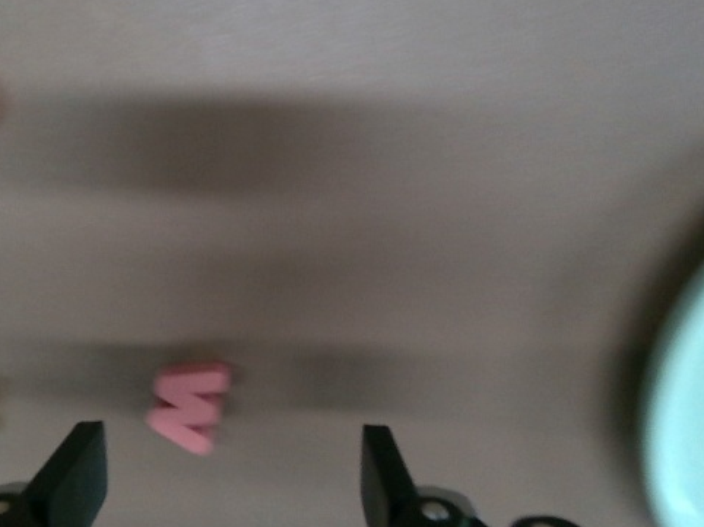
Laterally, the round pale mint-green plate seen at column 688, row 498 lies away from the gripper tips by 16.4 centimetres right.
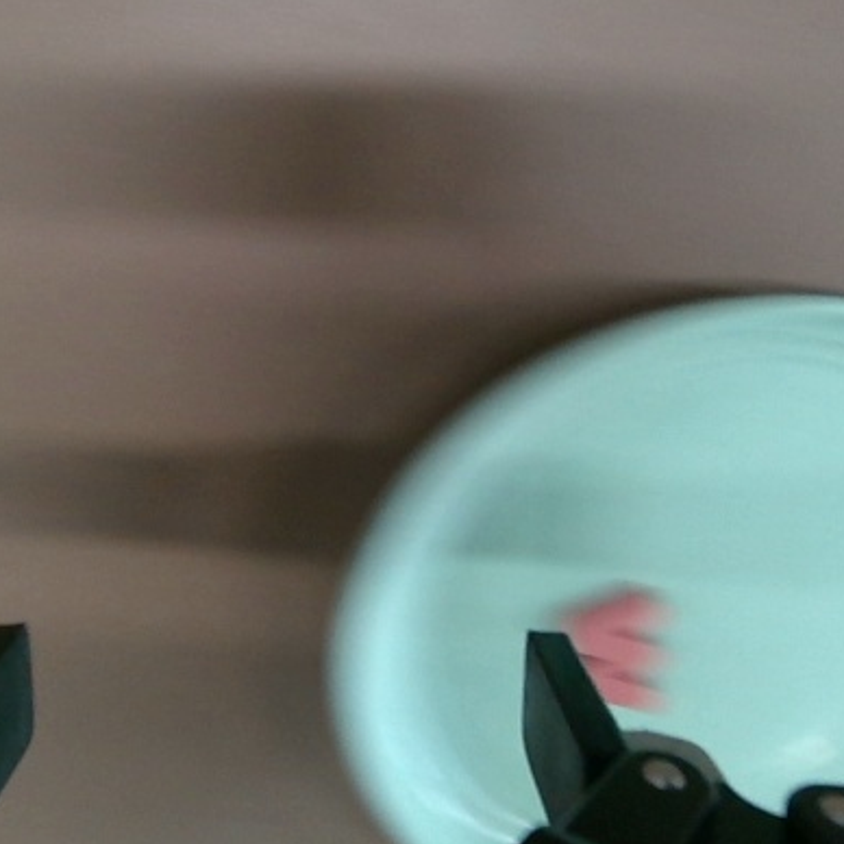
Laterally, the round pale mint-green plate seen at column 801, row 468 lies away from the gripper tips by 12.9 centimetres right.
